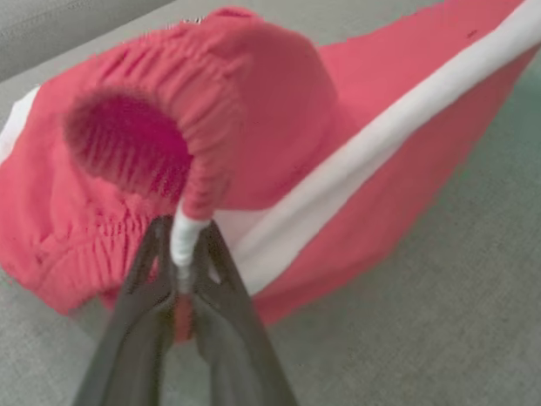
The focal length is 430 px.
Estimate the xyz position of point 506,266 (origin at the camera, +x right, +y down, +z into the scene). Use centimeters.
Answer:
(10.1, 2.7, 20.8)

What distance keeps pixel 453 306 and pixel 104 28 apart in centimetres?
50.8

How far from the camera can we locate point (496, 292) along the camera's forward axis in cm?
20.0

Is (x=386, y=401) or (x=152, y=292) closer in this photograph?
(x=152, y=292)

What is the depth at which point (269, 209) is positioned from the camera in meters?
0.117

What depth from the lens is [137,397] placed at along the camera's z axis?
0.060 meters

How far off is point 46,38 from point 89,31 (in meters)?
0.056

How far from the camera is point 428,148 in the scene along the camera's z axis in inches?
5.45

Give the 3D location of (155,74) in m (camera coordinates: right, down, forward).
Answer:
(-0.020, -0.022, 0.071)

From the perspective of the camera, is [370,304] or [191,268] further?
[370,304]

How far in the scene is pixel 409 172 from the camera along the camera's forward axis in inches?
5.37

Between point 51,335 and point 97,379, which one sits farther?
point 51,335

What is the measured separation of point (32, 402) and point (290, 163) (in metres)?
0.129

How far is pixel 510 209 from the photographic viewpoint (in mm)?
229

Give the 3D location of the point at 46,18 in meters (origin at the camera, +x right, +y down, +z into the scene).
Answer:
(-0.266, -0.224, 0.463)

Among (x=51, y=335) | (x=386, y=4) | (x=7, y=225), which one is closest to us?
(x=7, y=225)

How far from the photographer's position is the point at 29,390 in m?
0.146

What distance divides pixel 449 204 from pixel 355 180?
0.392 feet

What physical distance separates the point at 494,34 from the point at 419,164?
1.60 inches

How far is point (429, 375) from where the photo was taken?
17.4 centimetres

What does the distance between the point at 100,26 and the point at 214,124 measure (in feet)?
1.727

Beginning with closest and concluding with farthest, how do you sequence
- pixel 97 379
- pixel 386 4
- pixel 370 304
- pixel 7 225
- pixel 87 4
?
pixel 97 379 < pixel 7 225 < pixel 370 304 < pixel 386 4 < pixel 87 4

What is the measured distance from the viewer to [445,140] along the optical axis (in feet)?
0.472
